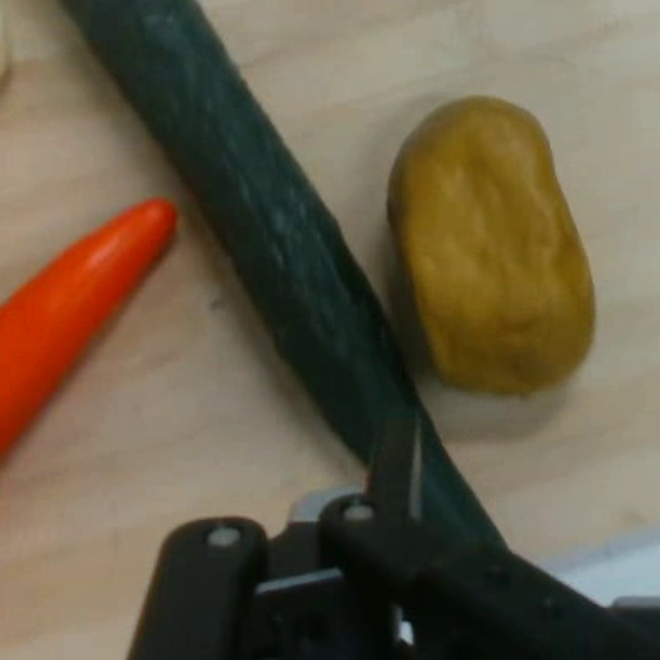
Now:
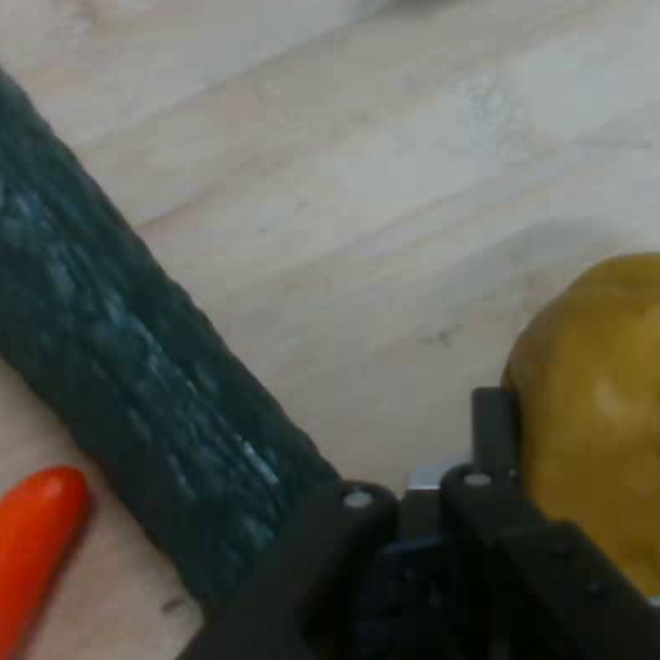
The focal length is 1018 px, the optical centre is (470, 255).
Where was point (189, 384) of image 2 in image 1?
[259, 142]
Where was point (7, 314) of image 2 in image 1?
[154, 88]
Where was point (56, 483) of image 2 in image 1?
[157, 211]
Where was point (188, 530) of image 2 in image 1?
[247, 223]
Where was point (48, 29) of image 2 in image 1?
out of view
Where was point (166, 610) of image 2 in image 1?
[211, 307]
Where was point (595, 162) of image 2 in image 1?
[528, 67]
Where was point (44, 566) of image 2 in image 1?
[146, 255]
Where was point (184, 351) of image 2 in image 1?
[258, 125]
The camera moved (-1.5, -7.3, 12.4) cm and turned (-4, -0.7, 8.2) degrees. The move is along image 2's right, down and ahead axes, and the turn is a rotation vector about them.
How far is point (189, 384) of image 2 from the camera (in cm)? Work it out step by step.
Same point in image 1: (259, 142)
Lens distortion: small
Without the rotation = (259, 142) rotated by (4, 0.7, -8.2) degrees = (251, 101)
Disparity in y = 101 - 384 = -283 px
Pixels from centre = 101 - 255 = -154 px
Depth = (focal length * move down - pixels from centre * move ahead) / disparity = (1018 * (-7.3) - (-154) * 12.4) / (-283) = (-7431.4 - (-1909.6)) / (-283) = -5521.8 / (-283) = 19.5 cm
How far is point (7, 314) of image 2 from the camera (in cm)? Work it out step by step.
Same point in image 1: (154, 88)
Lens distortion: small
Without the rotation = (154, 88) rotated by (4, 0.7, -8.2) degrees = (138, 62)
Disparity in y = 62 - 314 = -252 px
Pixels from centre = 62 - 255 = -193 px
Depth = (focal length * move down - pixels from centre * move ahead) / disparity = (1018 * (-7.3) - (-193) * 12.4) / (-252) = (-7431.4 - (-2393.2)) / (-252) = -5038.2 / (-252) = 20.0 cm
